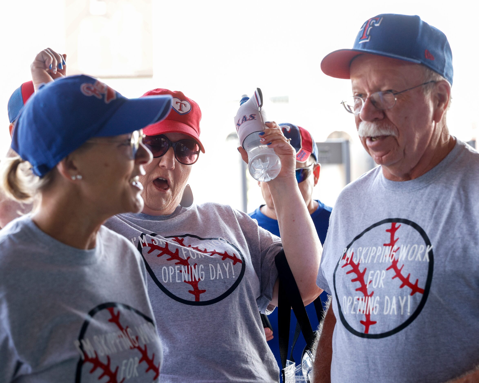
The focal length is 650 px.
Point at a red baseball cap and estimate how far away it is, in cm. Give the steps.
Location: (177, 116)
Endpoints: (144, 94), (204, 148)
Apparent span = √((204 − 144)² + (148 − 94)²) = 81 px
Real span ≈ 17.0 cm
Depth = focal length × real span ÷ apparent span = 650 × 17.0 ÷ 81 = 136.4 cm
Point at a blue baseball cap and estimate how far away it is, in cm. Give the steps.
Location: (77, 119)
Endpoints: (13, 136), (169, 96)
Apparent span = √((169 − 13)² + (136 − 96)²) = 161 px
Real span ≈ 23.4 cm
Depth = focal length × real span ÷ apparent span = 650 × 23.4 ÷ 161 = 94.5 cm
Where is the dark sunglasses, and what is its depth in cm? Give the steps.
Location: (178, 147)
Endpoints: (143, 141), (199, 154)
Apparent span = √((199 − 143)² + (154 − 141)²) = 57 px
Real span ≈ 12.2 cm
Depth = focal length × real span ÷ apparent span = 650 × 12.2 ÷ 57 = 139.1 cm
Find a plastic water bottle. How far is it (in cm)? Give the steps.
Location: (252, 138)
Endpoints: (245, 95), (266, 181)
Apparent span = √((266 − 245)² + (181 − 95)²) = 89 px
Real span ≈ 18.3 cm
Depth = focal length × real span ÷ apparent span = 650 × 18.3 ÷ 89 = 133.7 cm
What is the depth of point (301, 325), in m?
1.368
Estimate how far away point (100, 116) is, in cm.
94.3
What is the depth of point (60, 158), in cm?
93.3
